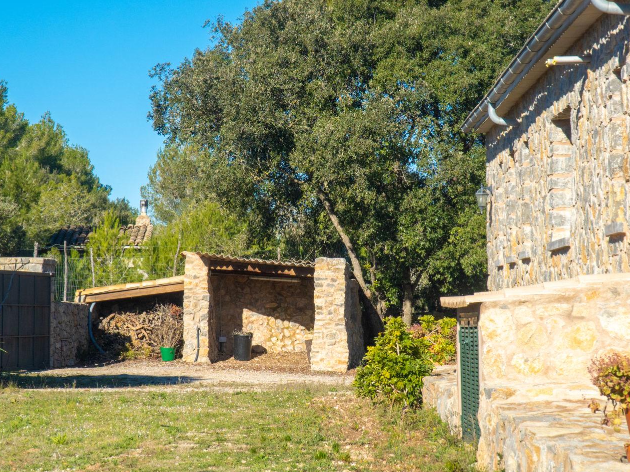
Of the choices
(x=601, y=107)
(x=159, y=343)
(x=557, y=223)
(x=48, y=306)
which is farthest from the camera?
(x=159, y=343)

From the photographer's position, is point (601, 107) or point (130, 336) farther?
point (130, 336)

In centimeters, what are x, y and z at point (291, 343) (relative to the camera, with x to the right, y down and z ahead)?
(-66, 300, 2339)

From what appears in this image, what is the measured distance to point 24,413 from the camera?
9.80 meters

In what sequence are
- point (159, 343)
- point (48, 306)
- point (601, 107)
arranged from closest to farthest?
point (601, 107)
point (48, 306)
point (159, 343)

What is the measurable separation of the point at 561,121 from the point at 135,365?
527 inches

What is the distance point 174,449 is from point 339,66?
1437cm

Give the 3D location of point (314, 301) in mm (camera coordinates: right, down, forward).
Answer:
(-32, 1804, 22972)

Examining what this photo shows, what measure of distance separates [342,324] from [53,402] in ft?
30.5

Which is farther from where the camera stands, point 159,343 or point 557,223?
point 159,343

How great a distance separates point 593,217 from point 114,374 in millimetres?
11785

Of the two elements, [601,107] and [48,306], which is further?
[48,306]

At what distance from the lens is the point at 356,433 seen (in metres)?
9.01

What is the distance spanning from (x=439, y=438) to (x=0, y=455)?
4.11 meters

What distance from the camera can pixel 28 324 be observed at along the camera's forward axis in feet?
58.9

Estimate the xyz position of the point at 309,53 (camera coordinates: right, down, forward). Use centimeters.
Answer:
(-15, -448, 2046)

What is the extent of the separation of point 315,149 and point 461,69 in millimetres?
3883

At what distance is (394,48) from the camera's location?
67.2 feet

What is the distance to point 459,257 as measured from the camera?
762 inches

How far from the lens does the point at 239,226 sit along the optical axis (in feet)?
88.8

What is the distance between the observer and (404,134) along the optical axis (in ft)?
65.6

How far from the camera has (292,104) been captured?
20.0m

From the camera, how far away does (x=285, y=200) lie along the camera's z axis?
68.4ft
